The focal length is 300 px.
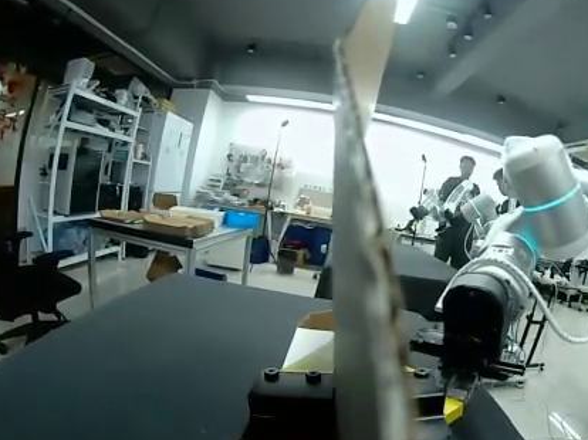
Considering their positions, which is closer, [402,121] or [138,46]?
[138,46]

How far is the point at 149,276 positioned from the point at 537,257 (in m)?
2.13

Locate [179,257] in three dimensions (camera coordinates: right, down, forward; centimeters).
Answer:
(-95.7, 29.5, 234.6)

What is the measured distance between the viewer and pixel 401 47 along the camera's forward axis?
131.42 inches

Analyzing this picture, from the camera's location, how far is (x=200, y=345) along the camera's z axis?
1.434ft

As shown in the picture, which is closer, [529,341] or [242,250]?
[529,341]

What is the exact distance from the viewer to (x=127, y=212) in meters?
1.69

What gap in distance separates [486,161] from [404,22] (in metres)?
3.83

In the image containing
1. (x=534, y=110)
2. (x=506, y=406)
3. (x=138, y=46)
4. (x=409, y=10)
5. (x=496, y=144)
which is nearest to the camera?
(x=506, y=406)

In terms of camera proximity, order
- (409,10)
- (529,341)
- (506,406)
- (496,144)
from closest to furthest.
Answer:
1. (506,406)
2. (409,10)
3. (529,341)
4. (496,144)

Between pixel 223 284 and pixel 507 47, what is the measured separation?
12.260ft

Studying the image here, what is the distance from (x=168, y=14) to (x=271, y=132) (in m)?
2.66

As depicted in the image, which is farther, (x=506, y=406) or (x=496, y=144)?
(x=496, y=144)

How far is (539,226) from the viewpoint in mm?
314

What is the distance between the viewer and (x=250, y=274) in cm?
351.7

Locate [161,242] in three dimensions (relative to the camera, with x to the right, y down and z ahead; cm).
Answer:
(-64.4, 9.6, 134.1)

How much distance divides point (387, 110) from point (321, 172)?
4.884 ft

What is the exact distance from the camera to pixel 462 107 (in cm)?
425.2

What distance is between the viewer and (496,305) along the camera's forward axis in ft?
0.75

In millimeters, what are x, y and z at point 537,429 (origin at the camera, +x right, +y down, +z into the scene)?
(1253, 1134, 890)

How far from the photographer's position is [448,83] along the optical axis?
133.62 inches

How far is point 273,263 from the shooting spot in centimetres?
420.8

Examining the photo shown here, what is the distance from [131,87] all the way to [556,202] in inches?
151.87
